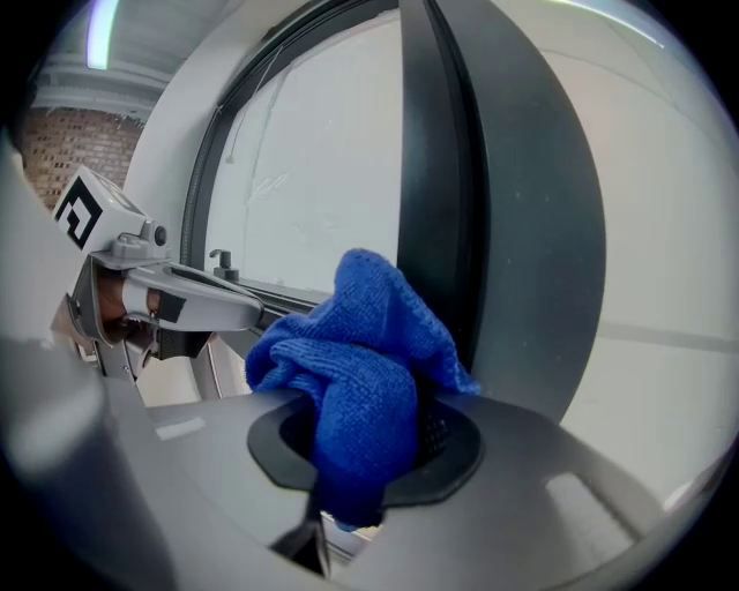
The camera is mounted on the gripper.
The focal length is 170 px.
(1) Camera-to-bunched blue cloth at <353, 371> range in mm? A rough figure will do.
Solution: 60
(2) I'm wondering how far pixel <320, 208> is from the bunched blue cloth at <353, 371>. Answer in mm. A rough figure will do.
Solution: 238
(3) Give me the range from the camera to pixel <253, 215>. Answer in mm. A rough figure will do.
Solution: 322
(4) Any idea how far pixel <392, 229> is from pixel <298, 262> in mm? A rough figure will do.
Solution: 157
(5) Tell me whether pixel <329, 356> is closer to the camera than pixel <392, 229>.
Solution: yes
